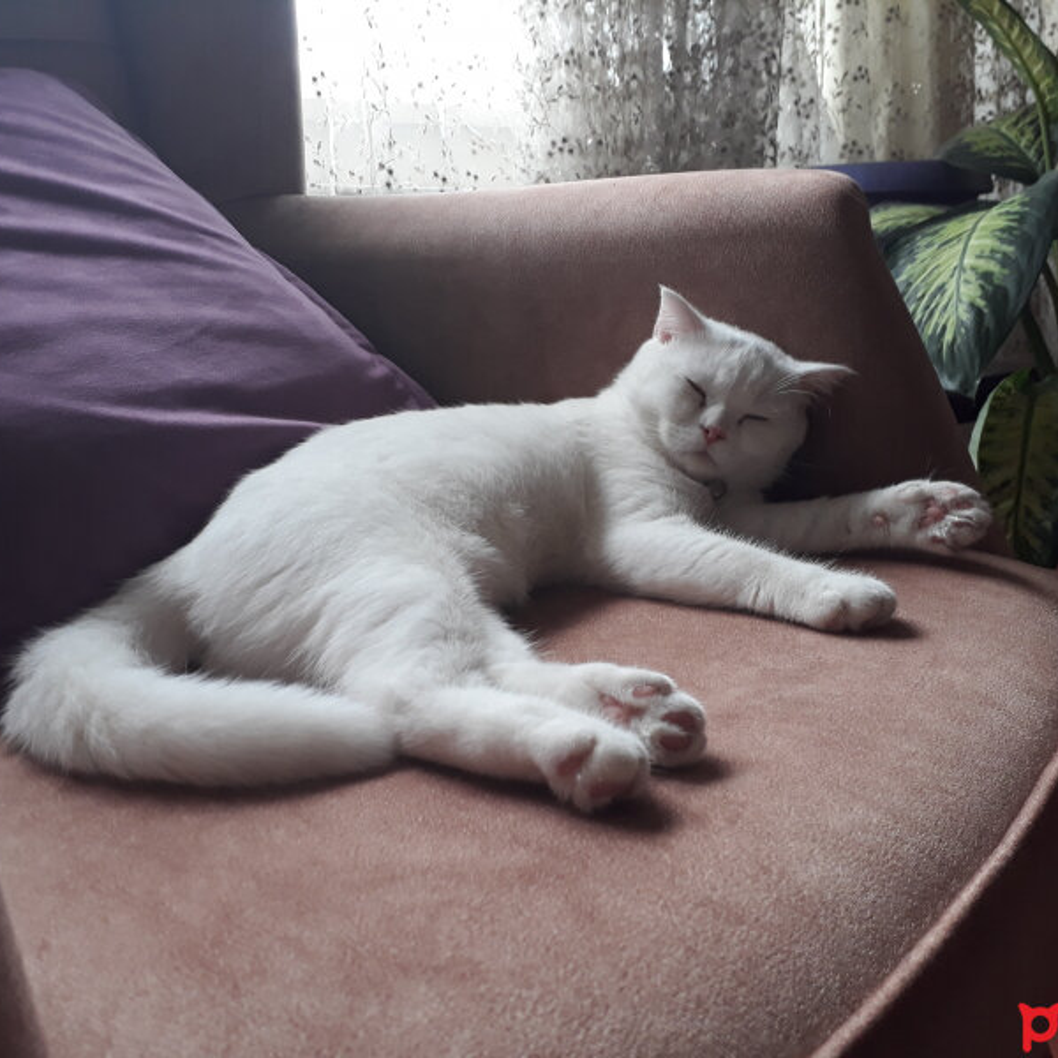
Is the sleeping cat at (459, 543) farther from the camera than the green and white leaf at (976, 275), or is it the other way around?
The green and white leaf.
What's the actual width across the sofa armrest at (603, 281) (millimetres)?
153 mm.
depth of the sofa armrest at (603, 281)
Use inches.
43 in.
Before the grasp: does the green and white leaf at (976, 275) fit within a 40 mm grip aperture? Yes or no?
No.
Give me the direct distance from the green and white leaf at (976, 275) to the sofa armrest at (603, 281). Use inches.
11 in.
